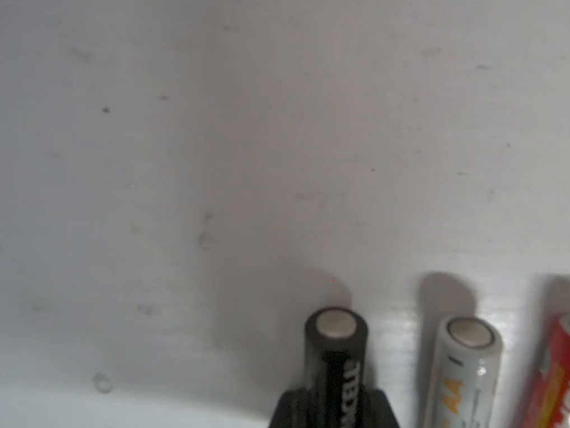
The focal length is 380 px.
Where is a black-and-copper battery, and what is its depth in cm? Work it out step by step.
Pixel: (335, 330)
Edge pixels: (307, 416), (357, 417)
Apparent size = sqrt((357 - 307)^2 + (417 - 416)^2) = 50 px
Actual size ≈ 1.1 cm
Depth = focal length * actual size / apparent size = 380 * 1.1 / 50 = 8.4 cm
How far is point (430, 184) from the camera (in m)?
0.079
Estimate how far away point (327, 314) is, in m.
0.083
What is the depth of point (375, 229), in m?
0.082
